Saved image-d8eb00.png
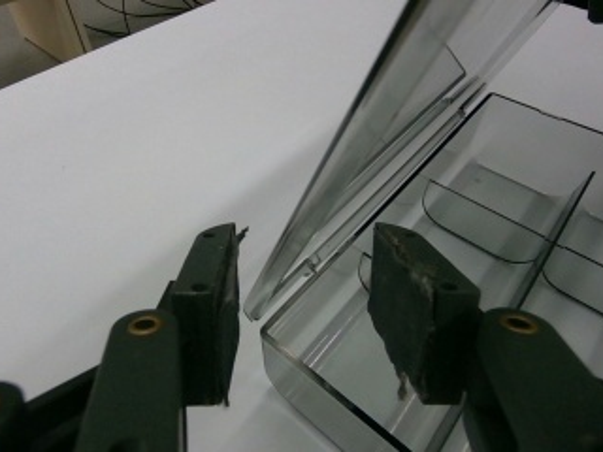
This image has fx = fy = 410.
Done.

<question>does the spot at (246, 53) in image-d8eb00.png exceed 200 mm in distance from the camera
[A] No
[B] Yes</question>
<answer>B</answer>
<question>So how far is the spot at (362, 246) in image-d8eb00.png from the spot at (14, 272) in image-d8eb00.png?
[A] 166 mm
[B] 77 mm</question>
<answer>A</answer>
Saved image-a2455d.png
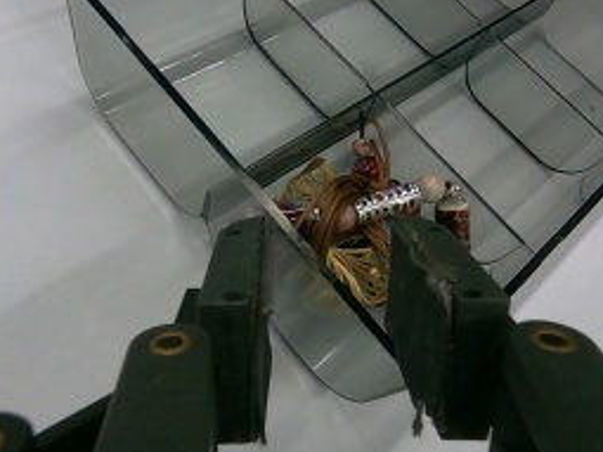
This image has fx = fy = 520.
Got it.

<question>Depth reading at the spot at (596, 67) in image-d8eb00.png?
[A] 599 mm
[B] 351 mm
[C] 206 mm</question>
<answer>B</answer>
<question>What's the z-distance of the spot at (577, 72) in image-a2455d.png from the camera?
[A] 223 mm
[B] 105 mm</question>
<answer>A</answer>
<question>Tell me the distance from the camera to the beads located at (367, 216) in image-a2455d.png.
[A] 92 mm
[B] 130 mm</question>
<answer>B</answer>
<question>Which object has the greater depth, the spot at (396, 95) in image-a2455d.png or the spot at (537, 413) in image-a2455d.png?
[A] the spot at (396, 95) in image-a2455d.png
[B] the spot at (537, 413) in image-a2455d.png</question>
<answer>A</answer>
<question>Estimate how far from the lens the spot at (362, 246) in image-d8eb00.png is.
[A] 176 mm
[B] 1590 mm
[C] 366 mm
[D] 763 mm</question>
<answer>A</answer>
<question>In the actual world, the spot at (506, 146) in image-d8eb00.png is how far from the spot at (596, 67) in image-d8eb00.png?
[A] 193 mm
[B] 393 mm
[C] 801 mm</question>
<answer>A</answer>
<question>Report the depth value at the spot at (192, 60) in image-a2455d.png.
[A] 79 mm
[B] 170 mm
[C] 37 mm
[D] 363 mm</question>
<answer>B</answer>
